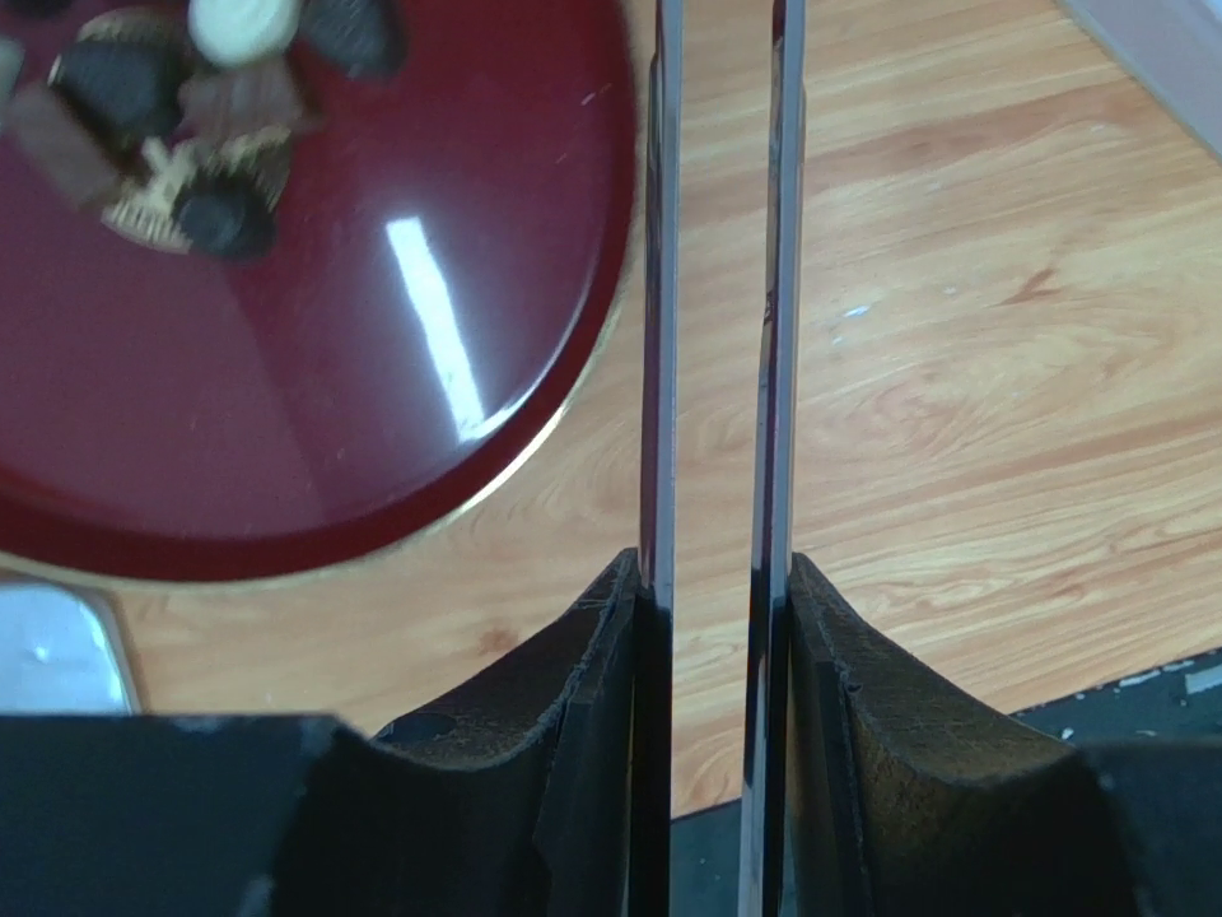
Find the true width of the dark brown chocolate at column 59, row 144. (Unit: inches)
0.8 inches.
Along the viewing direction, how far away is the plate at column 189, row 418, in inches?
11.6 inches.
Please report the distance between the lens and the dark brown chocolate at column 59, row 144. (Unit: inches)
9.7 inches.
